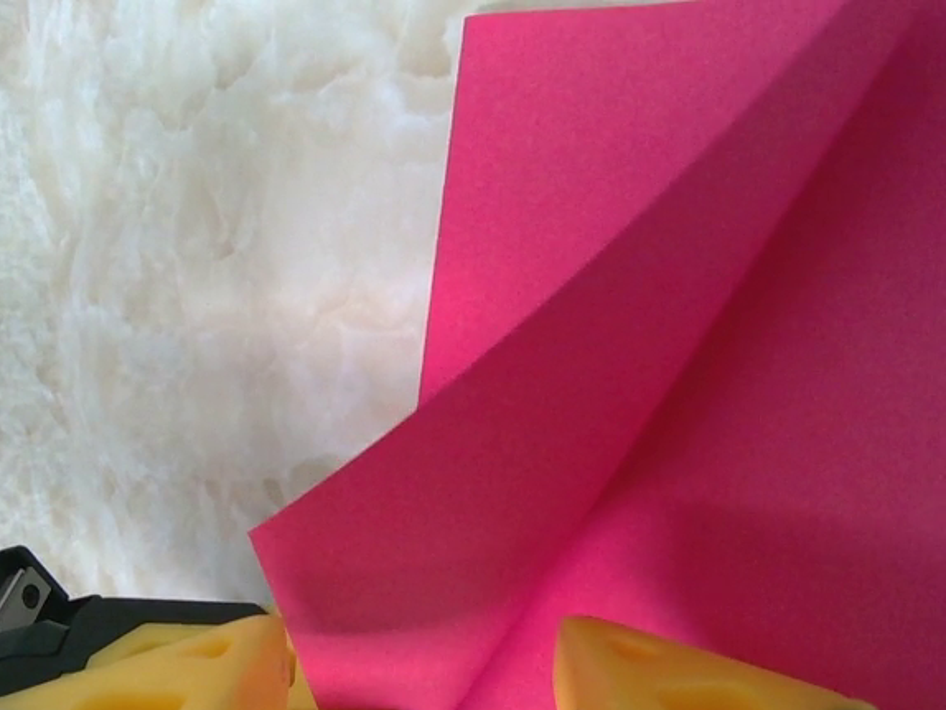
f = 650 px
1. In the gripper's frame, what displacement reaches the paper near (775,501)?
Right by 5 cm, then up by 2 cm, then forward by 1 cm
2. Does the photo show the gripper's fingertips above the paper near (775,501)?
No
